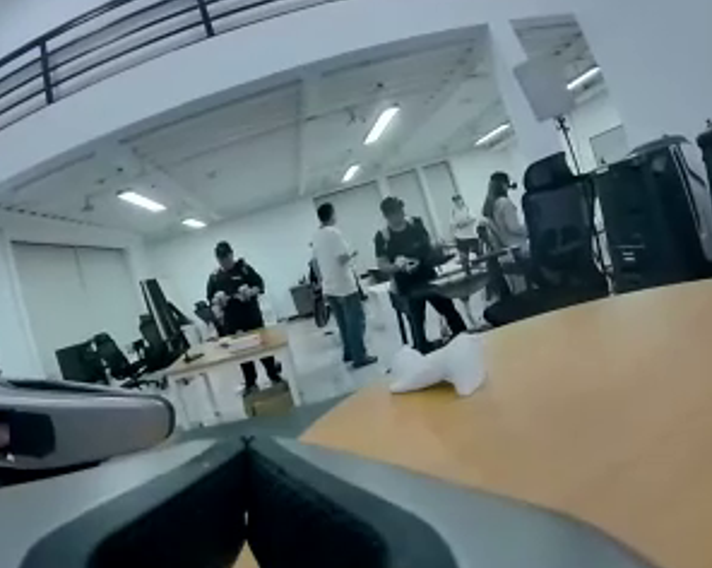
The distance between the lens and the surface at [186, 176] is three hundred twenty-three centimetres.
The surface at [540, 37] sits two hundred fifty-seven centimetres from the camera.
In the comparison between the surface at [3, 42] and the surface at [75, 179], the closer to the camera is the surface at [3, 42].
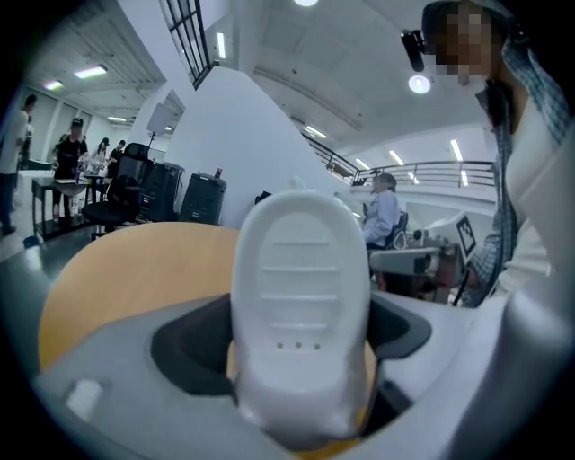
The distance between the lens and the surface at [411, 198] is two hundred fifteen centimetres.
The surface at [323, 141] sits four hundred fifty-seven centimetres from the camera.
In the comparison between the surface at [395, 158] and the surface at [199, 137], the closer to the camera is the surface at [199, 137].
